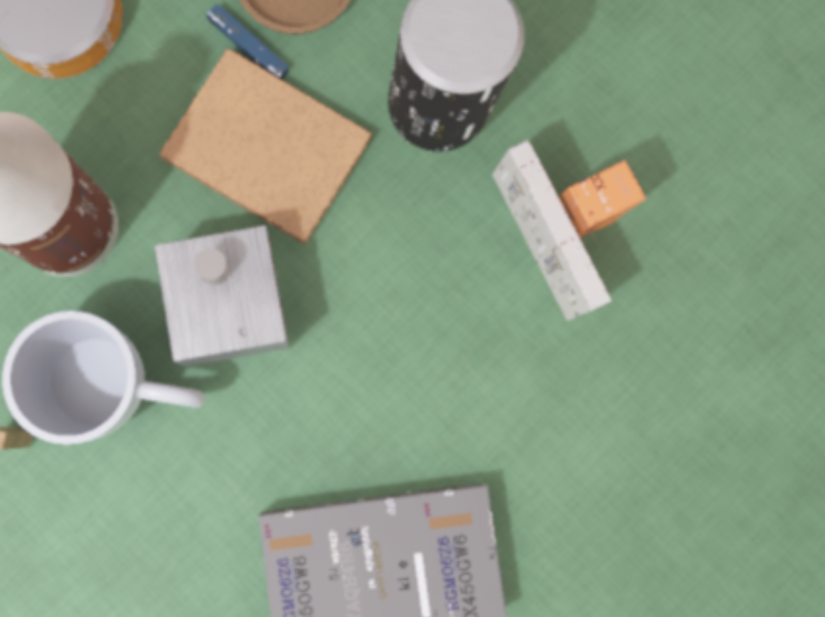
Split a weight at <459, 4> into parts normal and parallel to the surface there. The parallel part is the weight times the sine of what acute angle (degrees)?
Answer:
0°
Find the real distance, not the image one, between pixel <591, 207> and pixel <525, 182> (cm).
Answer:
4.1 cm
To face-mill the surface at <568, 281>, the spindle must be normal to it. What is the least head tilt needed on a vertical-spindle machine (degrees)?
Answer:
89°
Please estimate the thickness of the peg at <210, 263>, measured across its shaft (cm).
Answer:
1.8 cm
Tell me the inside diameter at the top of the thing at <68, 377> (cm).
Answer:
6.7 cm
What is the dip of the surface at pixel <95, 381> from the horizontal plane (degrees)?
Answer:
0°
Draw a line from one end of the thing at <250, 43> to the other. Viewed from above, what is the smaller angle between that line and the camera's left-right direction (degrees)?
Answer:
42°
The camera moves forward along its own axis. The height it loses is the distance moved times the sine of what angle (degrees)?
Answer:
82°
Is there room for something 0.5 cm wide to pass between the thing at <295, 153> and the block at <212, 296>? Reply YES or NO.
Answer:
YES
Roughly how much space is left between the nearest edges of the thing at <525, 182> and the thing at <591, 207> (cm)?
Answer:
0.6 cm
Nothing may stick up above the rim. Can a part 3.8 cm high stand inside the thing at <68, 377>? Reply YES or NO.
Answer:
YES
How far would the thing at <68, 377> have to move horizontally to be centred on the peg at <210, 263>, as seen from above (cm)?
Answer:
10.2 cm
